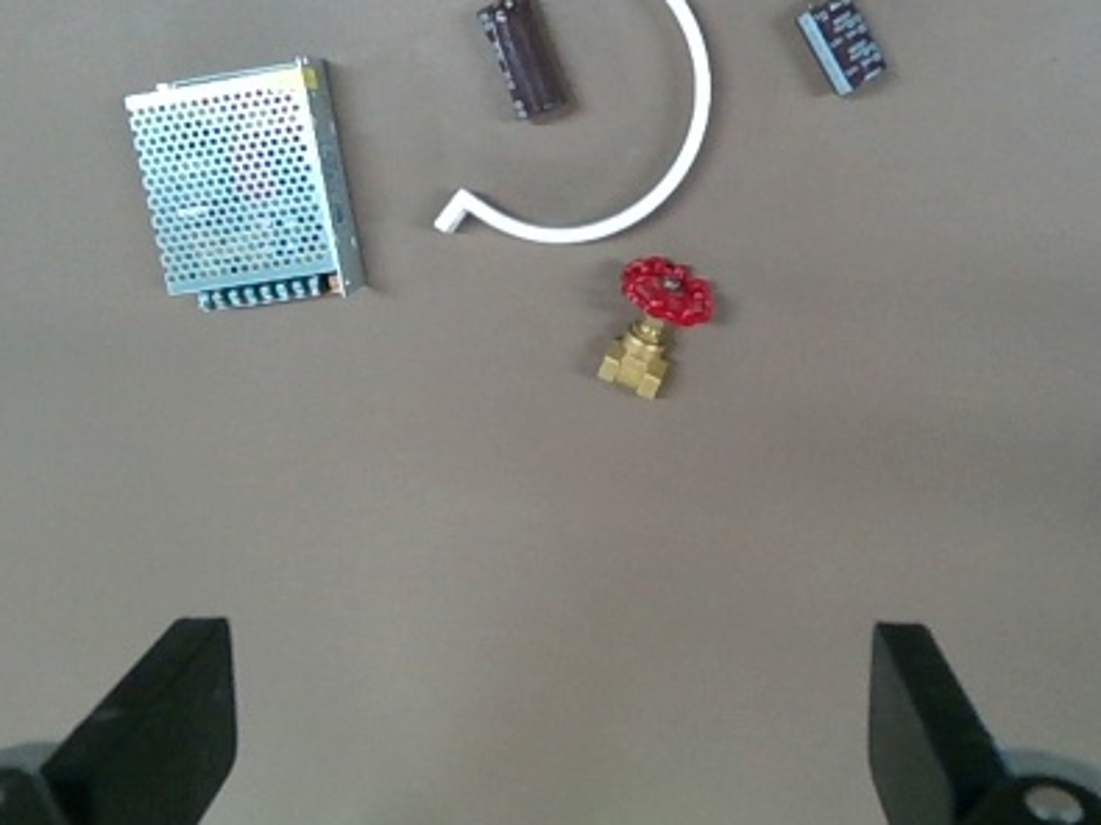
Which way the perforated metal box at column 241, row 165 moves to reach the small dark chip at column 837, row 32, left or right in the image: right.
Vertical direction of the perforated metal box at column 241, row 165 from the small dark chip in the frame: down
